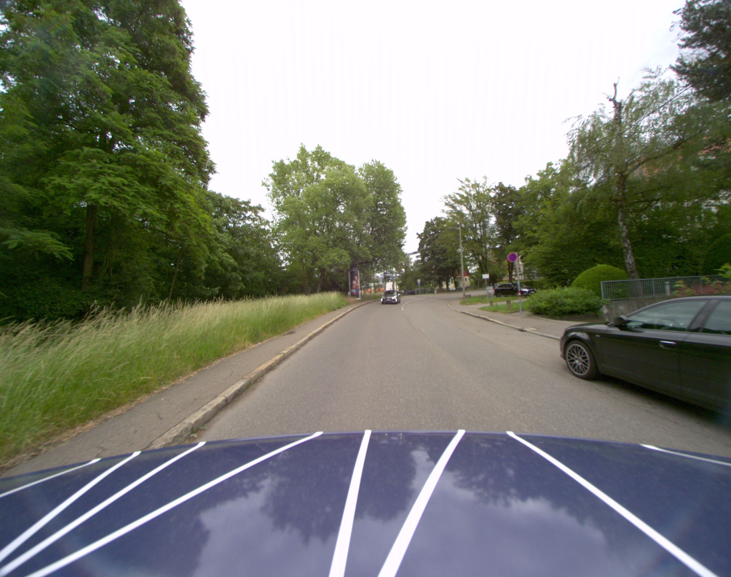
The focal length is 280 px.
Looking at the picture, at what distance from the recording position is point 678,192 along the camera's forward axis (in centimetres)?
1430

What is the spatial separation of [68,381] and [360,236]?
28963 mm

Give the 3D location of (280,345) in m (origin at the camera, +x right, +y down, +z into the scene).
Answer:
(-2.53, 1.70, 8.28)

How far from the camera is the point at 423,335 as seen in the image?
9.25 metres

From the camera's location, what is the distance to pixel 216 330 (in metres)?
7.16

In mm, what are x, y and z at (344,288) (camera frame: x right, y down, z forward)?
(-2926, 45, 38856)

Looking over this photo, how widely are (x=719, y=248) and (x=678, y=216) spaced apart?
245 centimetres

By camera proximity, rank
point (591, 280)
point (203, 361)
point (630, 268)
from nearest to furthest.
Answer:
point (203, 361) < point (591, 280) < point (630, 268)

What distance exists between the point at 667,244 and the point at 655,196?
3175mm

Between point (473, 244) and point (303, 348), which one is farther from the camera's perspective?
point (473, 244)

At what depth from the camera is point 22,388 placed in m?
3.48

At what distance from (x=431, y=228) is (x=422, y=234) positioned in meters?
2.44

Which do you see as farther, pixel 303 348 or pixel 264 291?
pixel 264 291

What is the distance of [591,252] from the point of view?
15.3m

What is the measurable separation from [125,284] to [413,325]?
1098cm

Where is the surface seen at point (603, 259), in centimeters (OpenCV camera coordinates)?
(1330, -162, 1529)

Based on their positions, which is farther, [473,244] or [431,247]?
[431,247]

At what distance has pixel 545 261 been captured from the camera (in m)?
15.8

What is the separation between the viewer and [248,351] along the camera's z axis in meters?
7.55

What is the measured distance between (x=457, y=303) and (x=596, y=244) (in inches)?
479

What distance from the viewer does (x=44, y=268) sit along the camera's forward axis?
9.59 metres

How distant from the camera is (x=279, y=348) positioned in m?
7.84

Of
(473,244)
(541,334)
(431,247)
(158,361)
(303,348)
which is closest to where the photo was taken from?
(158,361)
